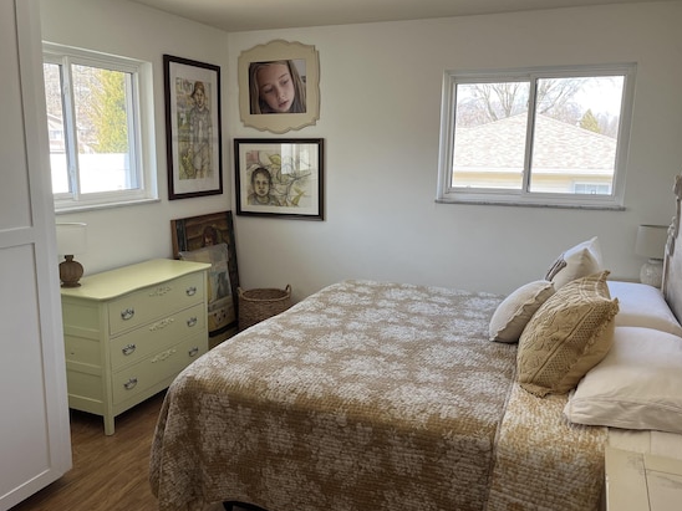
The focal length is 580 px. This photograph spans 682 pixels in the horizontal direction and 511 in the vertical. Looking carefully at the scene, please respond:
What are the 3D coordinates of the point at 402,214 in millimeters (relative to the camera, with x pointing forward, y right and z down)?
(4314, 451, -301)

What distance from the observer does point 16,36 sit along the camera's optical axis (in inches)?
84.4

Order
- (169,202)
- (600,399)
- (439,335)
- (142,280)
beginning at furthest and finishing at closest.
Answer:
(169,202) → (142,280) → (439,335) → (600,399)

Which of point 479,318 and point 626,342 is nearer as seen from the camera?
point 626,342

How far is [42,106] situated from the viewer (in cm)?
228

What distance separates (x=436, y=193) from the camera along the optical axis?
13.8 ft

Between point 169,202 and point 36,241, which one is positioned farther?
point 169,202

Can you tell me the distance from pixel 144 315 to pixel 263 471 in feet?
4.79

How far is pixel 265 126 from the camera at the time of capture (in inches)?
180

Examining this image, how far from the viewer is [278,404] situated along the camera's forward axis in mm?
2019

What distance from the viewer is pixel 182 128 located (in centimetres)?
409

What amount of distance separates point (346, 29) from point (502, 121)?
129 cm

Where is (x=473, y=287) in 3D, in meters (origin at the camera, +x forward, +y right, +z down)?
(4.22, 0.95, 0.23)

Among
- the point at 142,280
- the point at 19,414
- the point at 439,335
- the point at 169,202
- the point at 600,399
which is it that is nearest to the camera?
the point at 600,399

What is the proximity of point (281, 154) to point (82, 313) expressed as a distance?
212 centimetres

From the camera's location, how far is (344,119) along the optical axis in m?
4.37

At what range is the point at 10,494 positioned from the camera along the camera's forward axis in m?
2.26

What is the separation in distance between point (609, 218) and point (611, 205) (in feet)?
0.30

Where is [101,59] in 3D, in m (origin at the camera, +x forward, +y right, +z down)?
(3.46, -1.44, -1.18)

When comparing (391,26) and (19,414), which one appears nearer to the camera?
(19,414)

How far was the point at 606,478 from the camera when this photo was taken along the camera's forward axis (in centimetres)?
149

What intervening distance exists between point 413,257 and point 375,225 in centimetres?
38

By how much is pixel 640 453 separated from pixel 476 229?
260 centimetres
